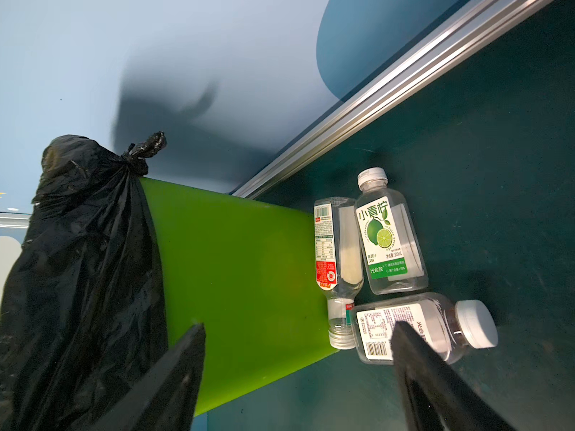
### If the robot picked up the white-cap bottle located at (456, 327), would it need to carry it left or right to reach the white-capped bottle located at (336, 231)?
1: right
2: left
2

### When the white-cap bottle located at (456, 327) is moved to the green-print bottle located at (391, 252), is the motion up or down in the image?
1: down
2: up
2

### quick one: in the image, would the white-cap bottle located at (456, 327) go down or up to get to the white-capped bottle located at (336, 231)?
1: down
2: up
2

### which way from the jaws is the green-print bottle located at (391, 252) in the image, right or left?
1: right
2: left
1

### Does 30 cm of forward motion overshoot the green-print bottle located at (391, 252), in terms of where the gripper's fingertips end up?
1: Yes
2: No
1

